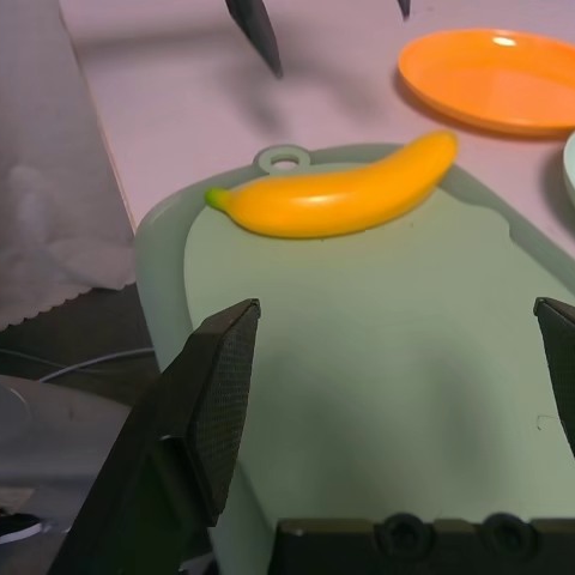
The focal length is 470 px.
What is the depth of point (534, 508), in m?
0.168
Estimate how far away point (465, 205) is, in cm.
29.5
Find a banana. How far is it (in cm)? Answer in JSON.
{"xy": [358, 198], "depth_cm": 26.0}
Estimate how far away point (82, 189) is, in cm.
102.5
